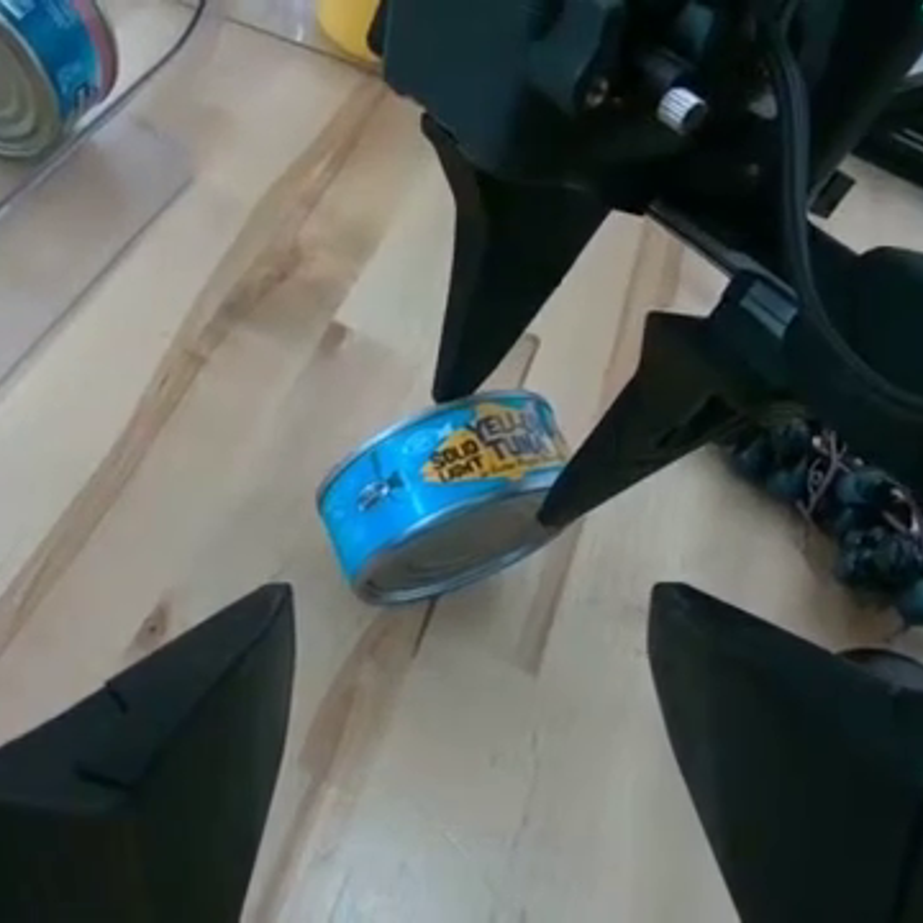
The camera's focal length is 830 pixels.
(1) How far must I push the gripper forward so the fingertips line up with the tuna can (inches)? Digits only.
Solution: 4.8
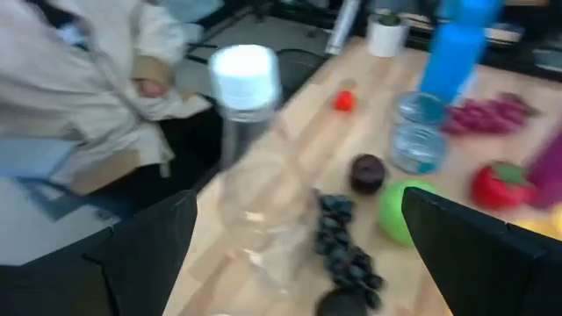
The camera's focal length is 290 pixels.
(2) How far must I push the gripper forward so the fingertips line up with the dark grapes located at [346, 250] (inches)? Digits only.
Solution: 7.0
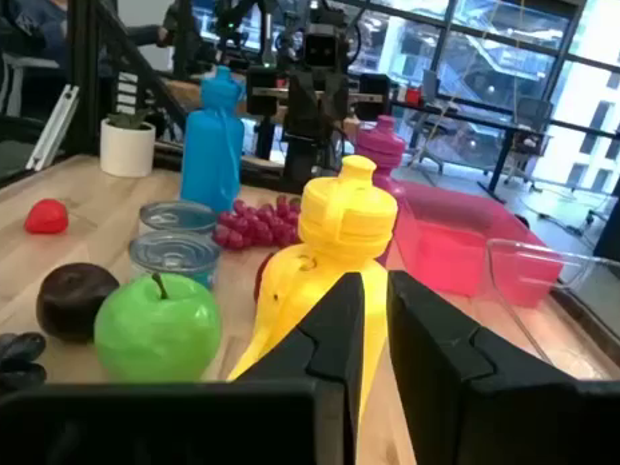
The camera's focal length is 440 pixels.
(3) How far must I push the gripper forward so the fingertips line up with the yellow bottle located at [342, 245] (inches)? Digits only.
Solution: 3.3
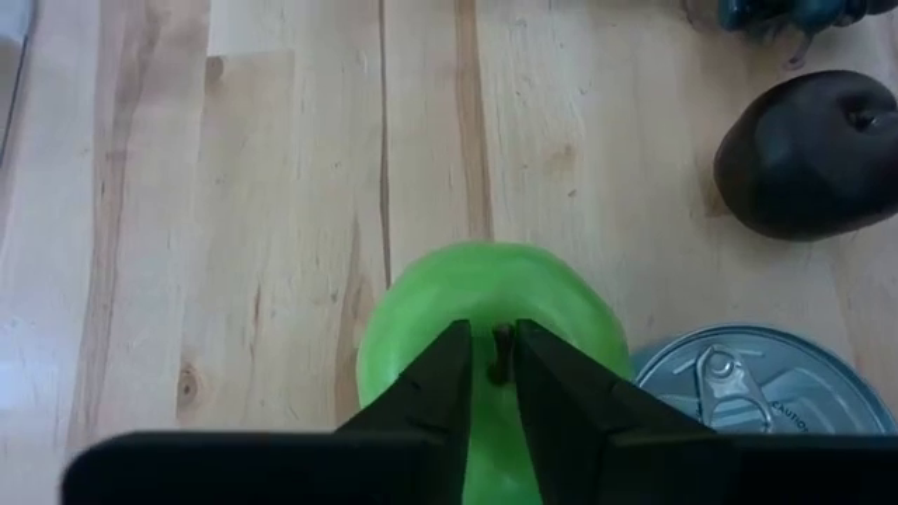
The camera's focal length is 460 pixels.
(4) How far must I push the gripper forward so the fingertips line up with the dark round plum (inches)? Digits only.
Solution: 1.9
